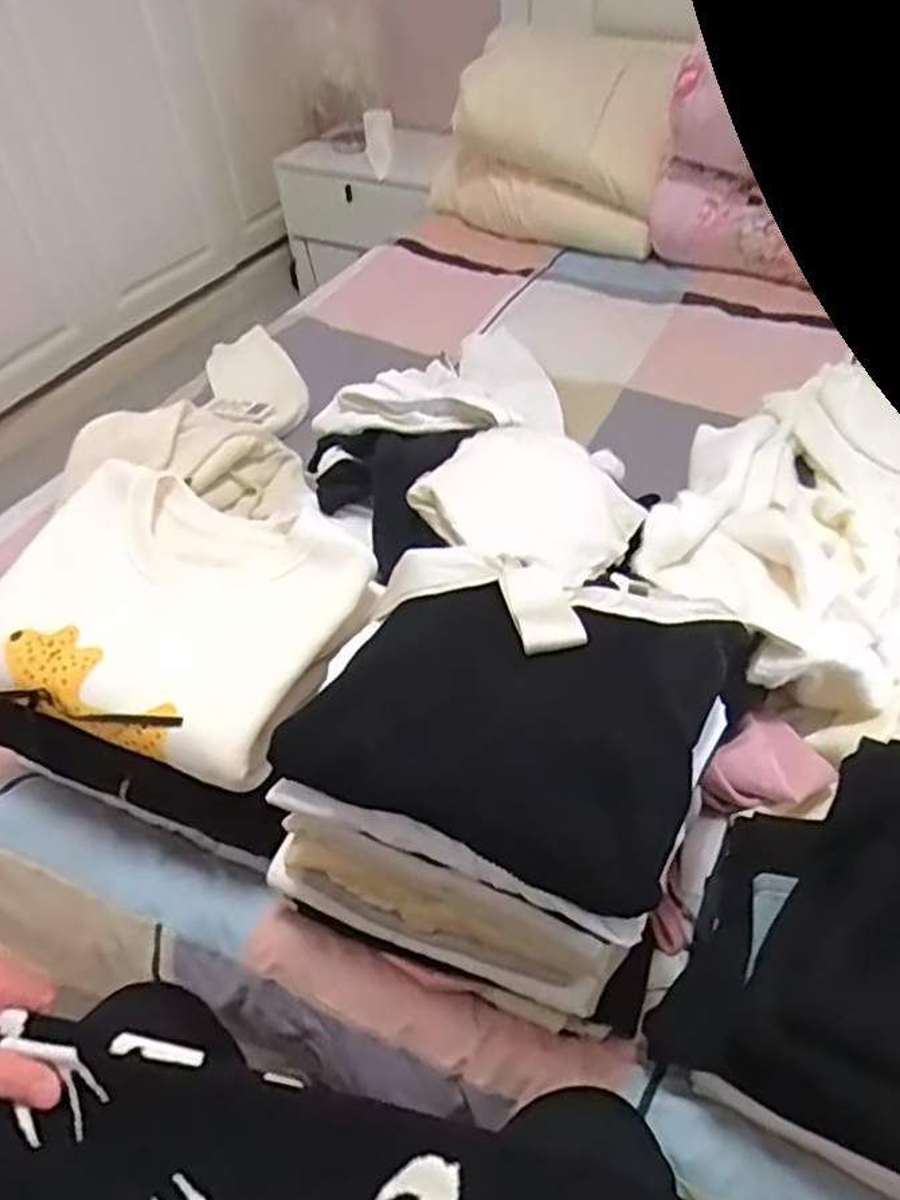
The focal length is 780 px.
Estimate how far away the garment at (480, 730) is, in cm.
52.4
